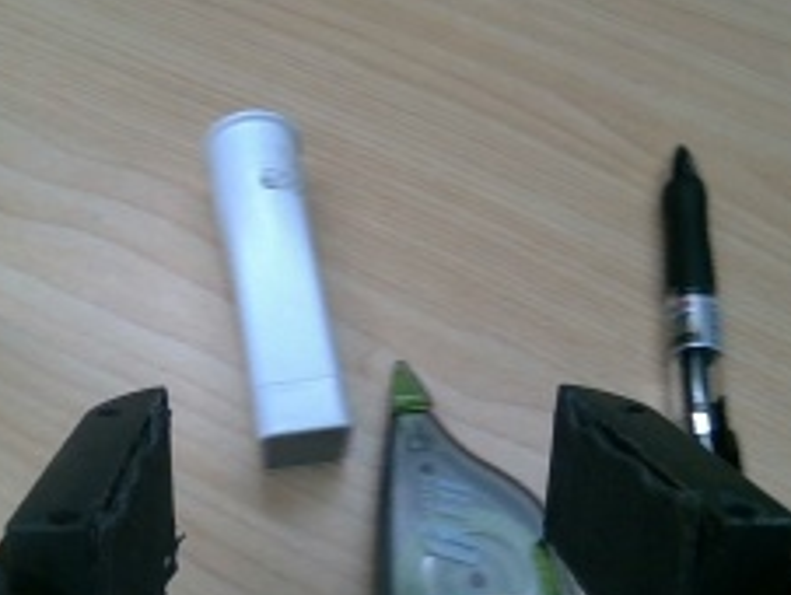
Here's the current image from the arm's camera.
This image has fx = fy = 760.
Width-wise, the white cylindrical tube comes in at 19 millimetres.
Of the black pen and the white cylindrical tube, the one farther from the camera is the black pen.
